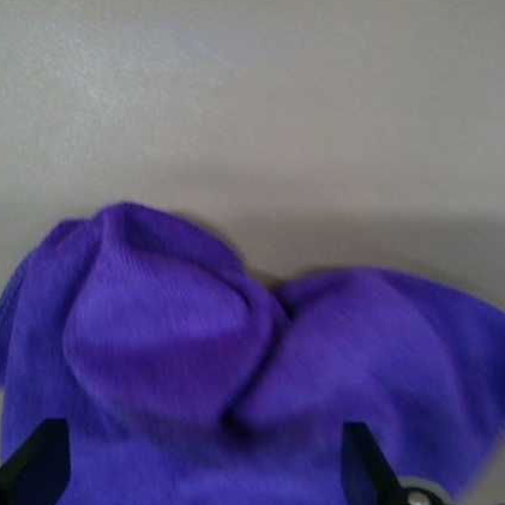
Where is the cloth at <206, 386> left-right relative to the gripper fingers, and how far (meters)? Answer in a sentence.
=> Laterally, the cloth at <206, 386> lies away from the gripper tips by 0.002 meters left.
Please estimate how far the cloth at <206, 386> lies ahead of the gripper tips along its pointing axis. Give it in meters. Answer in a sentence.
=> In the gripper's forward direction, the gap from the tips to the cloth at <206, 386> measures 0.014 meters.
